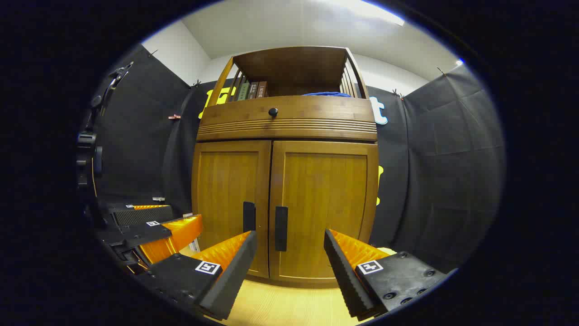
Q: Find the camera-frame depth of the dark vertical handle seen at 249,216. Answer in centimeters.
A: 32 cm
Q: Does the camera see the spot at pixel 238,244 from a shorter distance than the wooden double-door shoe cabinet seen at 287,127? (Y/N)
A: Y
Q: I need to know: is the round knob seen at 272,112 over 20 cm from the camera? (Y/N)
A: Y
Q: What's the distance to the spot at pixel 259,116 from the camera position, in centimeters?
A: 37 cm
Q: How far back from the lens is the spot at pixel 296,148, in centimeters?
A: 35 cm
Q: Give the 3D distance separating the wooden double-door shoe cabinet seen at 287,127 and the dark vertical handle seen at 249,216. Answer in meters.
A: 0.27 m
